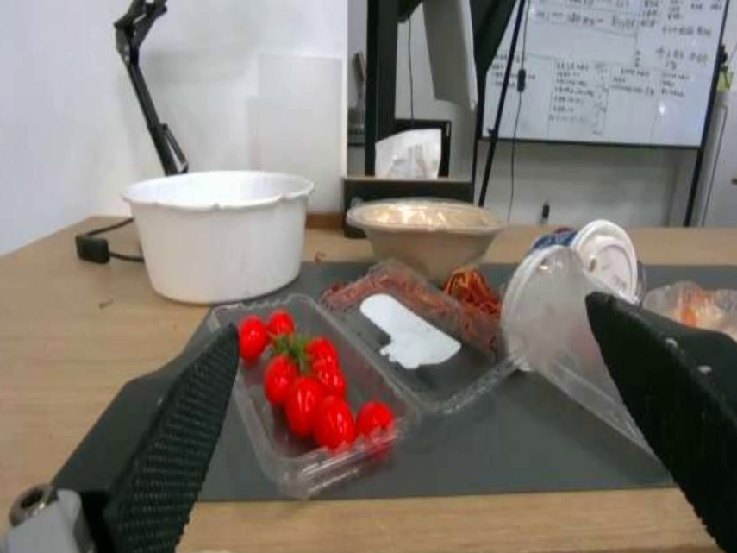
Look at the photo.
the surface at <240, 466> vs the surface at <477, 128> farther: The surface at <477, 128>.
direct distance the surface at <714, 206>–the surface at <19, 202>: 144.8 inches.
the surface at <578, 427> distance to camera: 11.8 inches.
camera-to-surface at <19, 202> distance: 31.5 inches.
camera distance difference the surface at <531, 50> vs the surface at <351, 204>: 69.6 inches.
